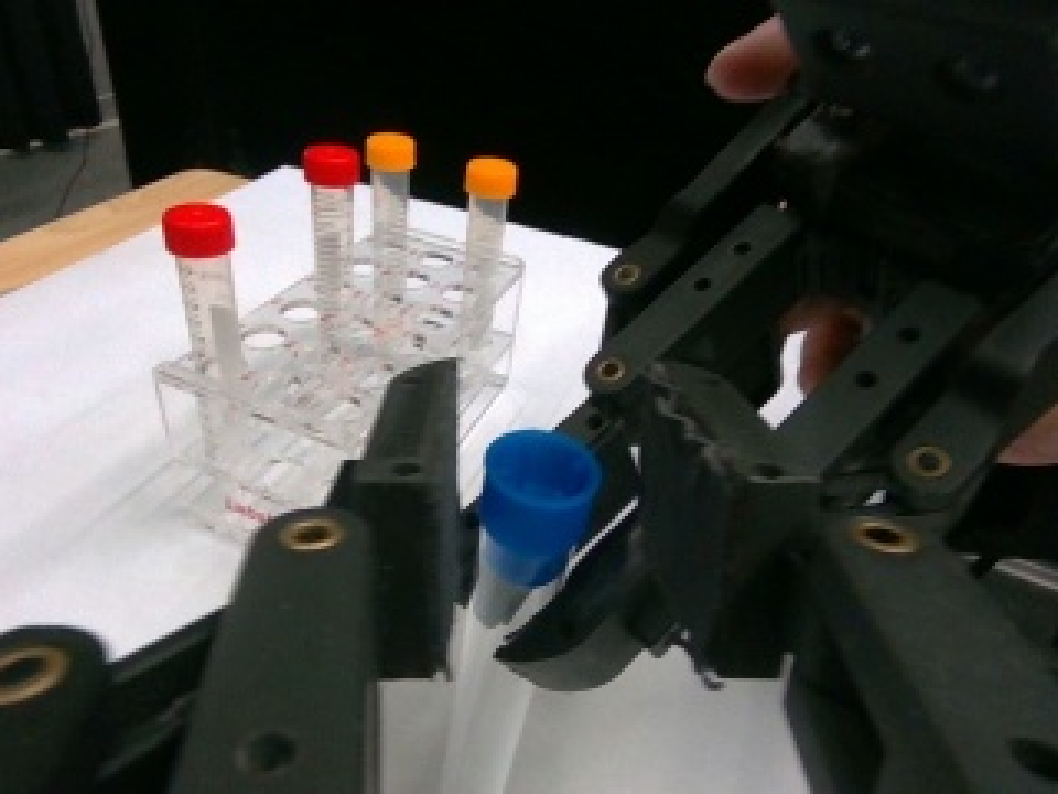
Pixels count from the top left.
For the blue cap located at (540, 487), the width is 15 millimetres.
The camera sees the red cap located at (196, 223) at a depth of 218 millimetres.
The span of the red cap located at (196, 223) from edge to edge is 20 millimetres.
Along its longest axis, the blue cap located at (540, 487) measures 23 millimetres.
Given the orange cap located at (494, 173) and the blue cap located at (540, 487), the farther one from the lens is the orange cap.
